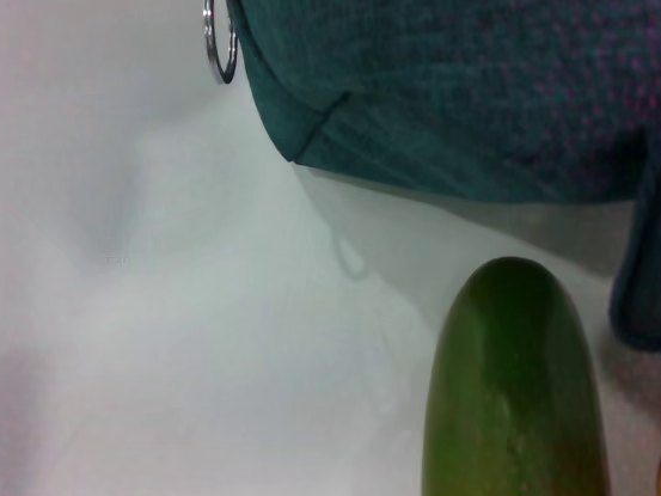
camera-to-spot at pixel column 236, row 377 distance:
25cm
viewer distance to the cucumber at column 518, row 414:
18cm
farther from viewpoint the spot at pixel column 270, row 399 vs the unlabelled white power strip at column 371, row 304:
not in the image
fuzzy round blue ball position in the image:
no fuzzy round blue ball in view
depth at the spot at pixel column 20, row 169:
28cm
